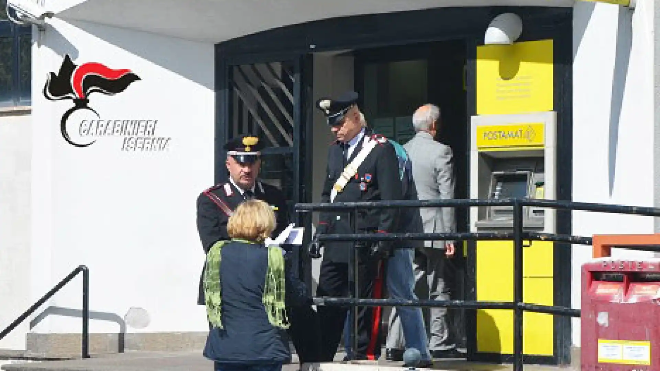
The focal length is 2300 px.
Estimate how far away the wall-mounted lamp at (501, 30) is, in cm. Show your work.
Edge pixels: (486, 30), (522, 30)
True size ≈ 26.5 cm
Size in the image = 522 - 486 = 36 px
Depth = focal length * true size / size in the image = 2300 * 26.5 / 36 = 1693.1 cm
